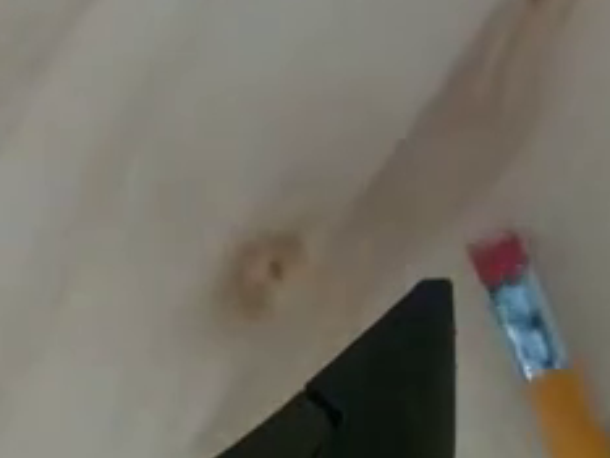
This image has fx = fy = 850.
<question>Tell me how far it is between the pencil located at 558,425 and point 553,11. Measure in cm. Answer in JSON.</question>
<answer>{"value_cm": 6.0}</answer>
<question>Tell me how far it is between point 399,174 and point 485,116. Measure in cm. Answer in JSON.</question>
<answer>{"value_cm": 1.5}</answer>
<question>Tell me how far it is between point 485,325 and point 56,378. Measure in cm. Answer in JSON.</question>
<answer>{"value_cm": 6.8}</answer>
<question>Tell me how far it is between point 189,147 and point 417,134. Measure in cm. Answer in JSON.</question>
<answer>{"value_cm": 3.4}</answer>
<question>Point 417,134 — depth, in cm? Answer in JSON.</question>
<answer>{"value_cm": 12.2}</answer>
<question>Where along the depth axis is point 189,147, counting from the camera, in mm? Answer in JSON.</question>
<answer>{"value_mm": 130}</answer>
